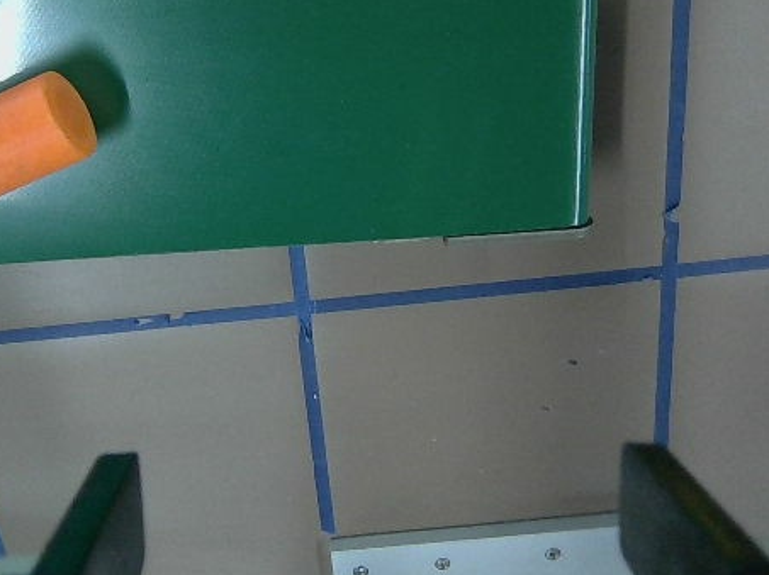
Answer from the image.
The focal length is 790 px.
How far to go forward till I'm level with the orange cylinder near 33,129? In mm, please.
Approximately 225 mm

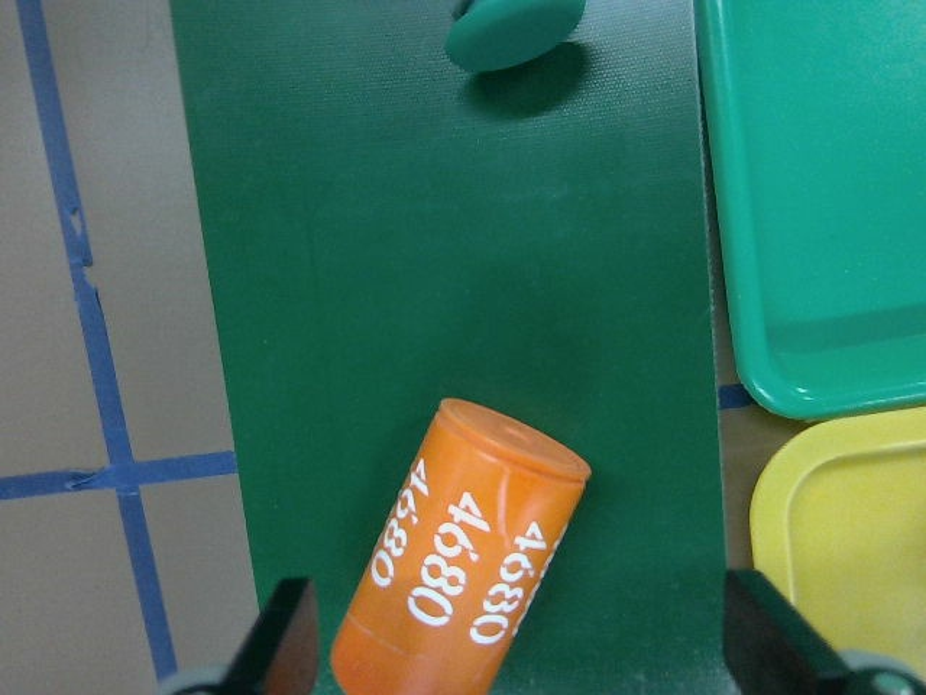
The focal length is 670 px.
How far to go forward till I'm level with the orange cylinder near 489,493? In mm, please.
Approximately 5 mm

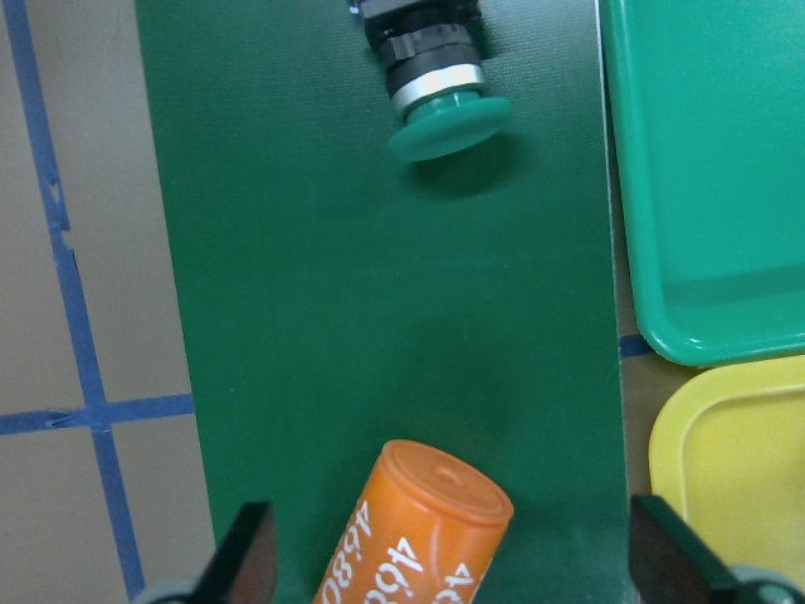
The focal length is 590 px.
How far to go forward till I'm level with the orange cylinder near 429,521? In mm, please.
Approximately 7 mm

